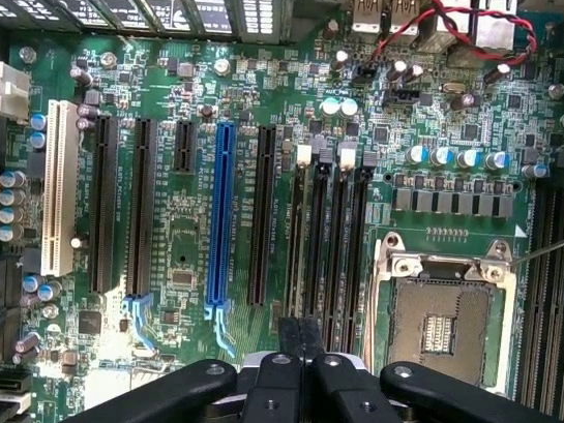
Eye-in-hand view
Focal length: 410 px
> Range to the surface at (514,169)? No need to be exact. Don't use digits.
twenty-one centimetres
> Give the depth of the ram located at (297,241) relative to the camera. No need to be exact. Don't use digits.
twenty-one centimetres
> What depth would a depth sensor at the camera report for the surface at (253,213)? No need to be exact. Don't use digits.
twenty-one centimetres
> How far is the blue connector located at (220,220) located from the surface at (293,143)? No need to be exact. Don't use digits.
five centimetres
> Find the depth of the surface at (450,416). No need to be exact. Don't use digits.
nine centimetres
